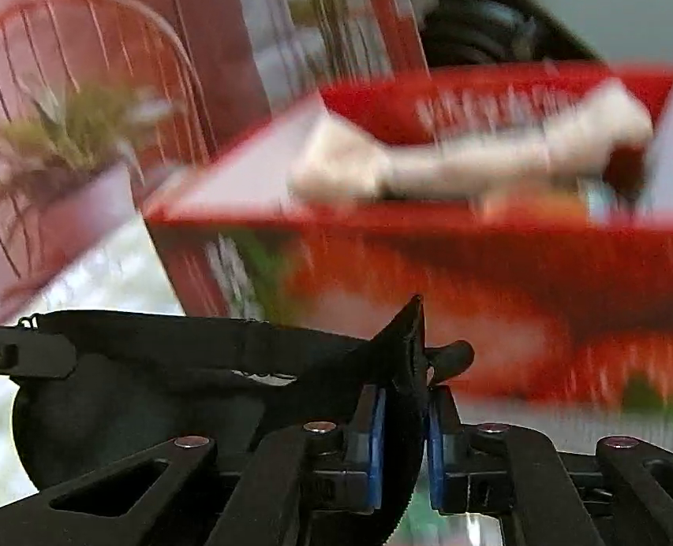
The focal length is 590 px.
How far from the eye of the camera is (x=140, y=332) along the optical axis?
0.248 meters

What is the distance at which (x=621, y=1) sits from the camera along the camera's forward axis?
1123mm

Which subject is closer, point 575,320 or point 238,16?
point 575,320

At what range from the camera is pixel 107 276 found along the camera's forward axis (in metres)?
0.597

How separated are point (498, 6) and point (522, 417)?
102.1cm

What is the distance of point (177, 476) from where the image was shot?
0.079m

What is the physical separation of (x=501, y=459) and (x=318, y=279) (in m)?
0.213

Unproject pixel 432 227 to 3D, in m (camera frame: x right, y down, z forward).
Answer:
(0.041, -0.020, 0.249)

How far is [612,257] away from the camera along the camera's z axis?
21.5 centimetres

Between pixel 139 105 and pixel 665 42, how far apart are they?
1.101 meters

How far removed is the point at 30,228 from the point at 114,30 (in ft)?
0.904

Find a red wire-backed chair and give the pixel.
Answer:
[63, 122]

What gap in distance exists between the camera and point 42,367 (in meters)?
0.238

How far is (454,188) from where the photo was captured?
394 millimetres

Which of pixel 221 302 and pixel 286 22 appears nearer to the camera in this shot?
pixel 221 302

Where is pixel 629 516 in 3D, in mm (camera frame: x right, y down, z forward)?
(37, 32, 65)

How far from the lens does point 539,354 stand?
0.261 m
